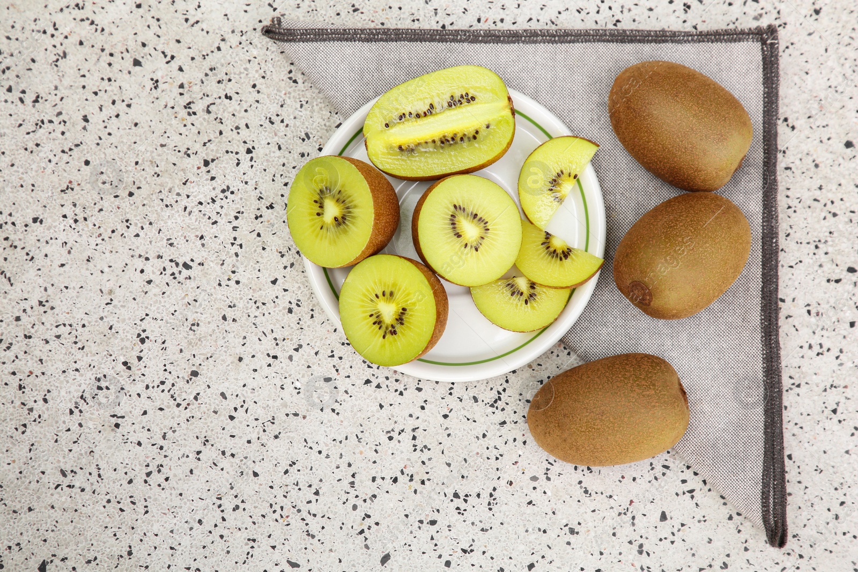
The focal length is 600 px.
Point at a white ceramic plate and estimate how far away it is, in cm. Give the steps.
Pixel: (466, 321)
Edges: (435, 377), (535, 102)
Span in pixels = sqrt((535 - 435)**2 + (377 - 102)**2) = 293 px
Real span ~ 12.7 cm
Depth = focal length * real span / span in pixels = 600 * 12.7 / 293 = 26.0 cm
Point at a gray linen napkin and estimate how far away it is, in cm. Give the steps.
Pixel: (610, 322)
Edges: (477, 31), (786, 537)
Span in pixels = sqrt((786 - 477)**2 + (537 - 31)**2) = 593 px
Real span ~ 26.1 cm
Depth = focal length * real span / span in pixels = 600 * 26.1 / 593 = 26.4 cm
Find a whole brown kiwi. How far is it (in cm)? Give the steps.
Pixel: (610, 411)
Edges: (527, 425), (687, 398)
Span in pixels = sqrt((687 - 527)**2 + (425 - 398)**2) = 162 px
Real span ~ 6.5 cm
Depth = focal length * real span / span in pixels = 600 * 6.5 / 162 = 24.1 cm
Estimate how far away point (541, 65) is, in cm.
26.7
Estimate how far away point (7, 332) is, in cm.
28.3
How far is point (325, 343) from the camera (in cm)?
27.9
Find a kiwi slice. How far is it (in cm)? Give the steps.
Pixel: (441, 124)
Edges: (367, 146), (511, 103)
Span in pixels = sqrt((511 - 367)**2 + (146 - 103)**2) = 150 px
Real span ~ 6.2 cm
Depth = focal length * real span / span in pixels = 600 * 6.2 / 150 = 24.8 cm
